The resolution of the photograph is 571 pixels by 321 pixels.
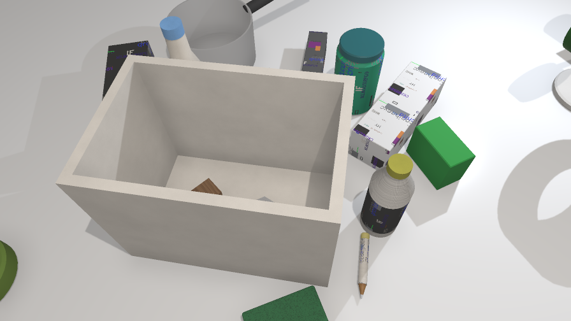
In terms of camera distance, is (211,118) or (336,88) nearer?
(336,88)

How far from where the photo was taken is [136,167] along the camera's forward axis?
1.801 ft

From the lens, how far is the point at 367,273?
55.5 cm

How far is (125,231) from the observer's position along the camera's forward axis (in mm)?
501

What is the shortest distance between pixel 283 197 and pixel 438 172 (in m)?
0.249

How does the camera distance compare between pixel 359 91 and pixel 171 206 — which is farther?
pixel 359 91

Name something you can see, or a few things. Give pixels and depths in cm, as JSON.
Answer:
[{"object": "pot", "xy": [220, 29], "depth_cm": 86.2}, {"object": "box", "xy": [396, 115], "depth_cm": 64.0}, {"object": "marker", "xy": [363, 262], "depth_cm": 56.1}, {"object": "jar", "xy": [361, 64], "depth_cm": 62.4}]

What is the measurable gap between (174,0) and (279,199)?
612 mm

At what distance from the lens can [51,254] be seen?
59.7cm

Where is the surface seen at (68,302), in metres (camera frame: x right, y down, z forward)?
(-0.311, 0.204, 0.556)

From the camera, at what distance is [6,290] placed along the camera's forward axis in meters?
0.560

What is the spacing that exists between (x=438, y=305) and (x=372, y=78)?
36.4 cm

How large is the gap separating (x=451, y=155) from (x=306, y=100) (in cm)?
24.6

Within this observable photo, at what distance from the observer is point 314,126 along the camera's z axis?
555 millimetres

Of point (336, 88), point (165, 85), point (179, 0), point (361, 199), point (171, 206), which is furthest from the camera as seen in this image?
point (179, 0)

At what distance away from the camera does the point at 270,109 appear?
21.27 inches

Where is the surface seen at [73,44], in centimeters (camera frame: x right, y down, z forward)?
(-47.4, -25.9, 86.8)

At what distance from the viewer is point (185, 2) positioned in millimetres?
787
